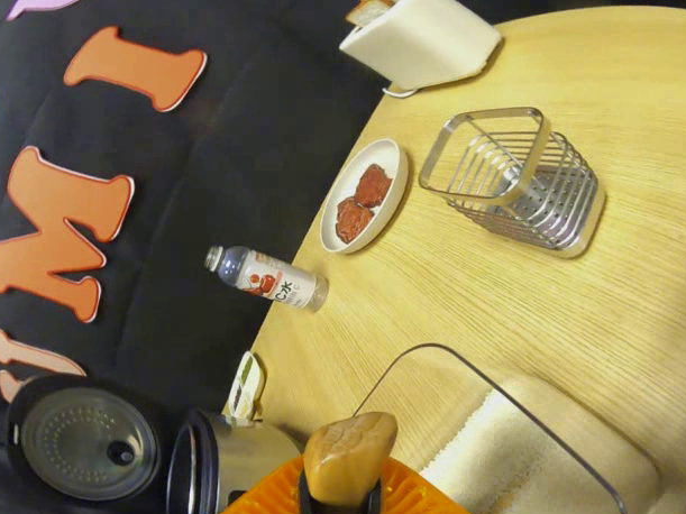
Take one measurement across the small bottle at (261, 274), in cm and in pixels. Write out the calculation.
Actual size ≈ 18.0 cm
Edges: (207, 257), (323, 295)
Apparent size = √((323 - 207)² + (295 - 257)²) = 122 px
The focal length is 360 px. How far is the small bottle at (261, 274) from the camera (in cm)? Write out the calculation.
Depth = focal length · actual size / apparent size = 360 · 18.0 / 122 = 53.1 cm
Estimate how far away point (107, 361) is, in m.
0.731
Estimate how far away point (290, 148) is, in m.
0.659
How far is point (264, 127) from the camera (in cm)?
62.2
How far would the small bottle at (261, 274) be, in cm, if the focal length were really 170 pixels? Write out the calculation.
Depth = focal length · actual size / apparent size = 170 · 18.0 / 122 = 25.1 cm
